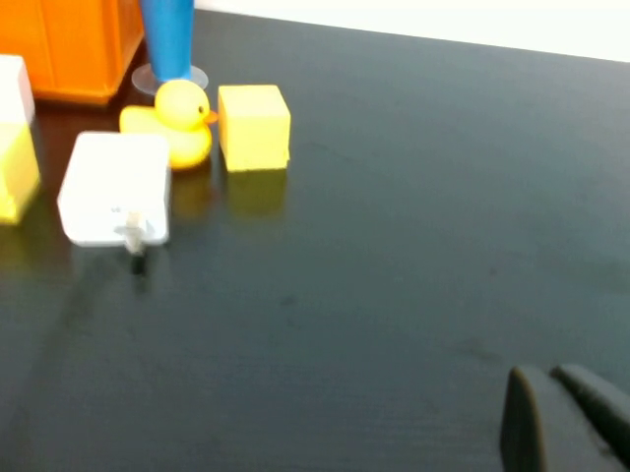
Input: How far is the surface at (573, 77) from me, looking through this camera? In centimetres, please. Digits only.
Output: 55.1
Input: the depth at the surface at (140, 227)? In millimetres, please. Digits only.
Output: 301
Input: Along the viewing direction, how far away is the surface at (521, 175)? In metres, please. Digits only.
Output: 0.415
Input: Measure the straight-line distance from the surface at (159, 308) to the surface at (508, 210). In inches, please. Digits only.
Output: 8.9
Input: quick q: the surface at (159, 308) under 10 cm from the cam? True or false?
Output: false
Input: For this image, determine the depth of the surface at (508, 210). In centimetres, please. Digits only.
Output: 38.1
